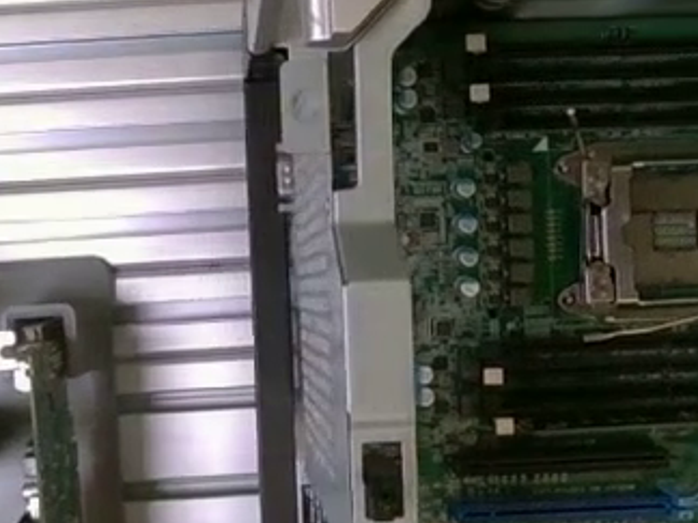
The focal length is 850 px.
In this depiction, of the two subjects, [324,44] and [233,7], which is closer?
[324,44]

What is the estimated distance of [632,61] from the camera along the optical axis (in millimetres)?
383

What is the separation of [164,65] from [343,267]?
200mm

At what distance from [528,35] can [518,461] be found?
17.9 cm

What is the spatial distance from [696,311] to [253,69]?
0.213 meters

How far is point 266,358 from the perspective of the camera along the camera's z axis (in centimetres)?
35.8

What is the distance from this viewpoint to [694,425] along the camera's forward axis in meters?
0.382

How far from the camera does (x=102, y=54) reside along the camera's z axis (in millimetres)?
372

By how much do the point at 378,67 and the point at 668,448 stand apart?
0.782ft

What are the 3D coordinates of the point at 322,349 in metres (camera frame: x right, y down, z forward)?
(-0.009, 0.027, 0.258)

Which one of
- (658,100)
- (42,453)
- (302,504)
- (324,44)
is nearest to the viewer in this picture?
(324,44)

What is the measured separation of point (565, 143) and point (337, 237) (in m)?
0.186

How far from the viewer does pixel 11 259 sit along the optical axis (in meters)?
0.361

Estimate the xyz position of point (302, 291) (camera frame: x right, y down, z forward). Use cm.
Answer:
(-1.7, 1.1, 31.1)

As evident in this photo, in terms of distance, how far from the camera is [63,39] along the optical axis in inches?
14.56

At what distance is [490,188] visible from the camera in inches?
14.69

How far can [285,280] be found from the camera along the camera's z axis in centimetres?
35.6

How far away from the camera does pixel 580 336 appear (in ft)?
1.223

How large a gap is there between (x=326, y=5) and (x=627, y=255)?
0.679ft

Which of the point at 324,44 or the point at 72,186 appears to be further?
the point at 72,186

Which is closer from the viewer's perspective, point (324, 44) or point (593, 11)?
point (324, 44)

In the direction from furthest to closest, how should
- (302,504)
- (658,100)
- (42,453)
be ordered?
(658,100) → (302,504) → (42,453)

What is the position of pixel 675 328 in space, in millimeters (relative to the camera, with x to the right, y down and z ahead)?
(136, 29, 383)
